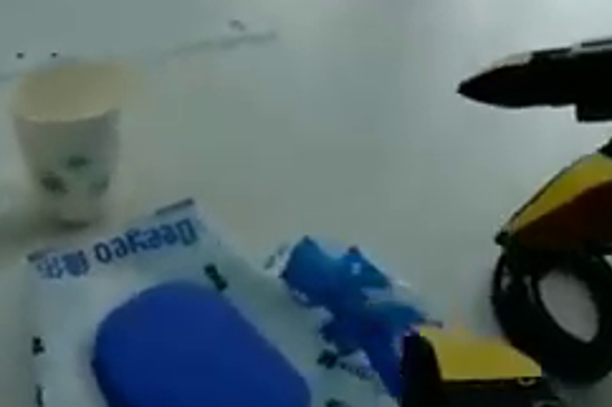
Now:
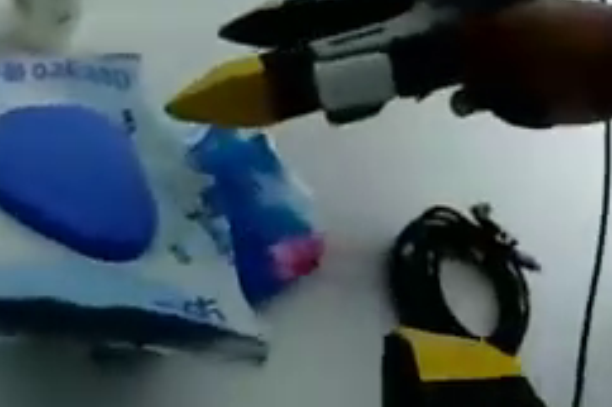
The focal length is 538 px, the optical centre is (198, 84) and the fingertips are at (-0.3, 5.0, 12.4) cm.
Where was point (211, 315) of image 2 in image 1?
out of view
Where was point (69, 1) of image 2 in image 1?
[101, 166]
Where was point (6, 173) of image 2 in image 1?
[145, 399]
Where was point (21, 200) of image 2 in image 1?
out of view
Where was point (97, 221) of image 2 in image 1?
out of view
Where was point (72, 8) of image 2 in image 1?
[109, 173]
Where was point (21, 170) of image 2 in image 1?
[158, 389]
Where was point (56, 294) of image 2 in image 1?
out of view
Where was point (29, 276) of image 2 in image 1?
out of view
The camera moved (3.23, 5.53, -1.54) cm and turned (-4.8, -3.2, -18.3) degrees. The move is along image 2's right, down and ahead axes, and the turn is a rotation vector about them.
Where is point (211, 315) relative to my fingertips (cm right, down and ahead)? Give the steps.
Same point in image 1: out of view, so can't triangulate
Depth ~ 16.8 cm
Right of the camera ~ 0.4 cm
Down from the camera ~ 7.7 cm
Offset = (right, down, depth) - fingertips = (0.4, 7.7, 16.8) - (-0.3, 5.0, 12.4) = (0.7, 2.7, 4.4) cm
Is that point where the fingertips would close? no
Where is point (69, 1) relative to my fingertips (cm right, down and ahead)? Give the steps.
Same point in image 1: (101, 166)
Lens distortion: small
Corrected for the turn = (101, 166) rotated by (4.8, 3.2, 18.3) degrees = (118, 91)
Parallax in y = 91 - 1 = 90 px
Pixels from centre = 91 - 84 = 7 px
Depth = (focal length * move down - pixels from centre * move ahead) / parallax = (538 * 5.53 - 7 * (-1.54)) / 90 = (2975.14 - (-10.78)) / 90 = 2985.92 / 90 = 33.2 cm
Right of the camera ~ -8.2 cm
Down from the camera ~ -5.3 cm
Offset = (right, down, depth) - fingertips = (-8.2, -5.3, 33.2) - (-0.3, 5.0, 12.4) = (-7.9, -10.3, 20.8) cm
Is that point where the fingertips would close? no
